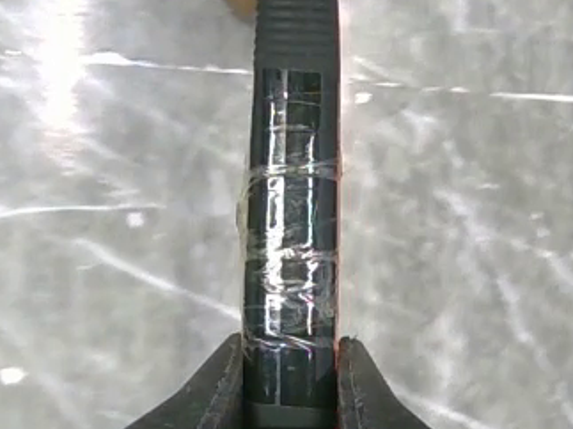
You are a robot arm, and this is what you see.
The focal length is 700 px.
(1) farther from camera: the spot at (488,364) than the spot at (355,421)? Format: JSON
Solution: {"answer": true}
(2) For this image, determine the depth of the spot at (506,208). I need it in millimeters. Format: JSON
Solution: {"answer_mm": 398}
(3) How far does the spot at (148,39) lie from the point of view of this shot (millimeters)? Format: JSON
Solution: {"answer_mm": 390}
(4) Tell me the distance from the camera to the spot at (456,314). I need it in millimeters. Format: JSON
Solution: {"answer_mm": 392}
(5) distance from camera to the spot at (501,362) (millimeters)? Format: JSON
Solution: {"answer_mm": 392}
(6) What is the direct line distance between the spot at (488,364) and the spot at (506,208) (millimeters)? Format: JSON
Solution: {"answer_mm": 91}
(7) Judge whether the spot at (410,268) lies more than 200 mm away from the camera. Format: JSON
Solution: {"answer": true}
